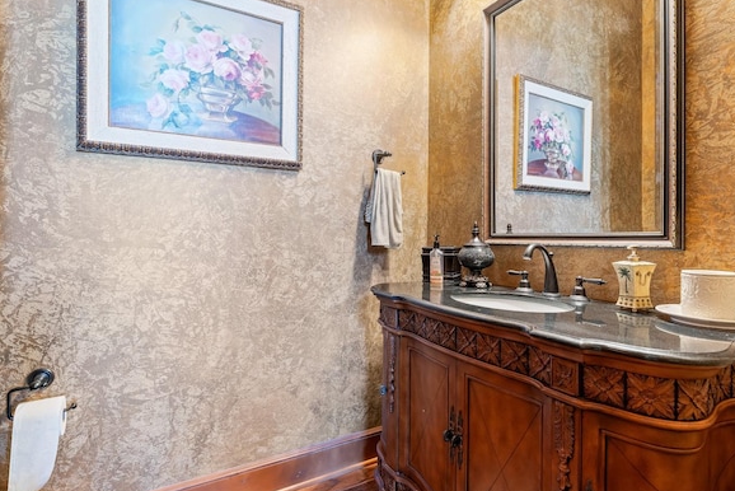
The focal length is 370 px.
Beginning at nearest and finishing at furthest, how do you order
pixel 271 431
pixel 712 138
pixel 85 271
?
pixel 712 138 → pixel 85 271 → pixel 271 431

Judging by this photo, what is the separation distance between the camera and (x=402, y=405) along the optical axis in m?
1.44

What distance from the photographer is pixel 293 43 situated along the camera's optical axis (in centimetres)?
168

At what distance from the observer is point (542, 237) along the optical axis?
1.53 metres

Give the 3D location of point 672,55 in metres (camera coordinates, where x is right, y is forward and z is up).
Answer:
(0.93, 1.12, 0.58)

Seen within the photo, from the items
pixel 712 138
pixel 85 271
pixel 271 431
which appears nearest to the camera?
pixel 712 138

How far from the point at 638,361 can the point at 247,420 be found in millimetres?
1490

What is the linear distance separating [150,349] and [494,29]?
2056mm

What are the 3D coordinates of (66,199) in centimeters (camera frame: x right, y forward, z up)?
(-109, 131, 17)

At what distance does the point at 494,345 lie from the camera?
1034 millimetres

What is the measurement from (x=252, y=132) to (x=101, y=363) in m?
1.08

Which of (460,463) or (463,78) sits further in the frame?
(463,78)

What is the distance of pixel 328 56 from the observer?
178 cm

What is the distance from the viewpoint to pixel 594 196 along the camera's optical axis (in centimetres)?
137

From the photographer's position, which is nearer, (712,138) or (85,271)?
(712,138)

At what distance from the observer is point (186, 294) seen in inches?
59.0

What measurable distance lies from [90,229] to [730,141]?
207cm

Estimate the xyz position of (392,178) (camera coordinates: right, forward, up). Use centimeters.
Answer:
(12, 186, 34)

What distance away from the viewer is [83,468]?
1346 millimetres

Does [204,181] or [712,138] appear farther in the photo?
[204,181]

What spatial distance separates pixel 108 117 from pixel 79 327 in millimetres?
784

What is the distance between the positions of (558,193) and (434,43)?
1151 mm

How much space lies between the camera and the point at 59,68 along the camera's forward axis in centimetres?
129
